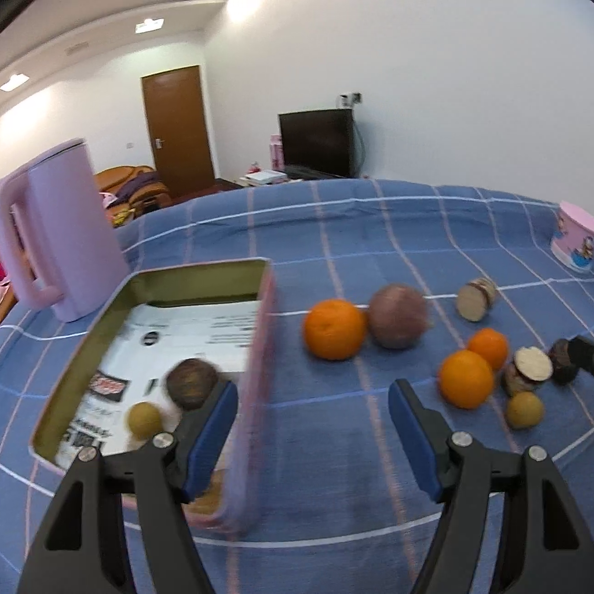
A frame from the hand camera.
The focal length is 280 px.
> Does a 0.96 inches opening suffice to grasp the orange seen at (333, 328) across its width?
no
> Estimate the distance from the camera to the small yellow-brown fruit seen at (526, 411). Give it in inches.
5.1
